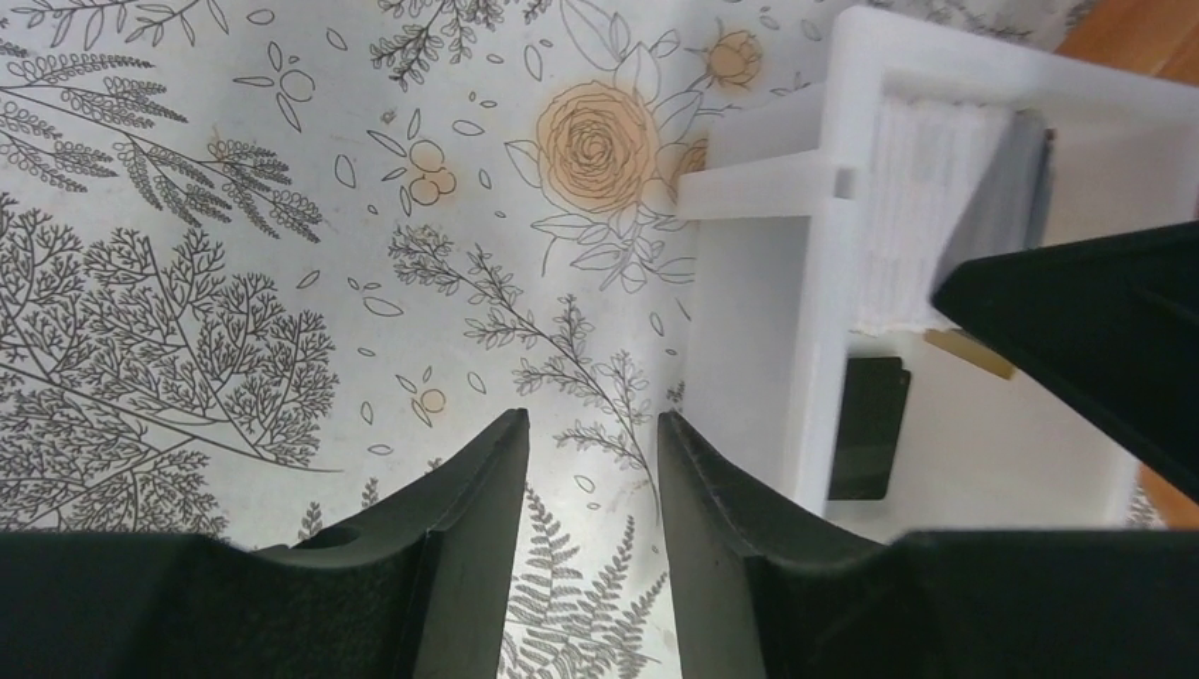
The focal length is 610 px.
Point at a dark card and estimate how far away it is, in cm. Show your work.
Pixel: (866, 425)
Edge pixels: (860, 500), (881, 357)
Size in the image = √((881 − 860)² + (500 − 357)²) = 145 px
Actual size ≈ 5.8 cm
Distance = focal length × actual size / size in the image = 610 × 5.8 / 145 = 24.4 cm
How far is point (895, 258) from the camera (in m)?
0.139
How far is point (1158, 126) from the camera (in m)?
0.160
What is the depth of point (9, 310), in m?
0.150
